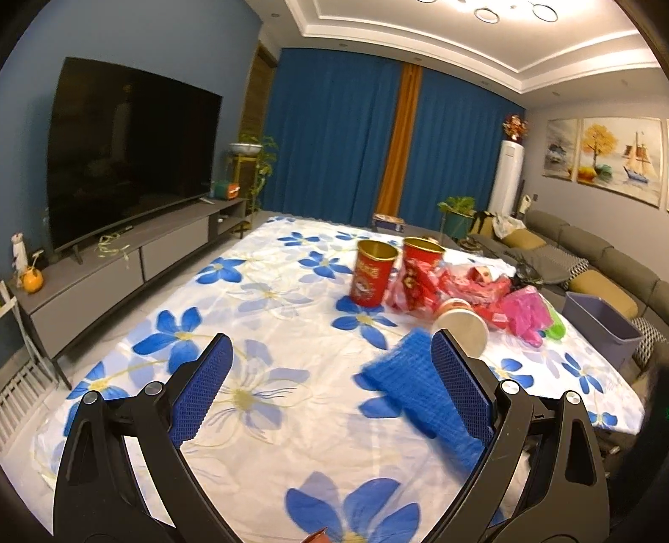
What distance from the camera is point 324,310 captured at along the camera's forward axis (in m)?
0.347

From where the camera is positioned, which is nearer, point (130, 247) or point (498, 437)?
point (498, 437)

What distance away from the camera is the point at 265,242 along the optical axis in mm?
544

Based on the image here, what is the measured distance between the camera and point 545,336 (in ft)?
1.171

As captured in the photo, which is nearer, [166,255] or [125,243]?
[125,243]

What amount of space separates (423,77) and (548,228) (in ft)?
8.120

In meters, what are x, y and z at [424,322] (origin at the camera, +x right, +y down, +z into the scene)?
(0.130, 0.075, 0.355)

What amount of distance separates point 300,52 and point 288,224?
11.425 feet

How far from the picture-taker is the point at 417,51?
215.5 centimetres

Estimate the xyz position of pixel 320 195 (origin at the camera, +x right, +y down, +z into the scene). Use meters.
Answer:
(-0.187, -1.009, 3.325)

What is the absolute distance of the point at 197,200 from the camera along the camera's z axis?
183.4 centimetres

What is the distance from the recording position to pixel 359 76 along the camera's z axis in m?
2.691

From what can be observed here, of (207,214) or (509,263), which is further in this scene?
(509,263)

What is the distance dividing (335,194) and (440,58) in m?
2.350

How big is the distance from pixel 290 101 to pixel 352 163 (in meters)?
1.221

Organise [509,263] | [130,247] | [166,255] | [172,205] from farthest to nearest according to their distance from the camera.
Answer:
[509,263] > [172,205] > [166,255] > [130,247]

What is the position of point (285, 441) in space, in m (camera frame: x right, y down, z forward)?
(-0.038, 0.133, 0.167)

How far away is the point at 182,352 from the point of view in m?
0.224

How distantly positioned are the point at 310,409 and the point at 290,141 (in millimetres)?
3475

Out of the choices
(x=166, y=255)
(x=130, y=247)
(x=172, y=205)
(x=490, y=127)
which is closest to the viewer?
(x=130, y=247)

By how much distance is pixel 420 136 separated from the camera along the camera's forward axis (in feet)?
9.553

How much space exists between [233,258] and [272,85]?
3524 millimetres

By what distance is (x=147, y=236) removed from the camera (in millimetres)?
1081
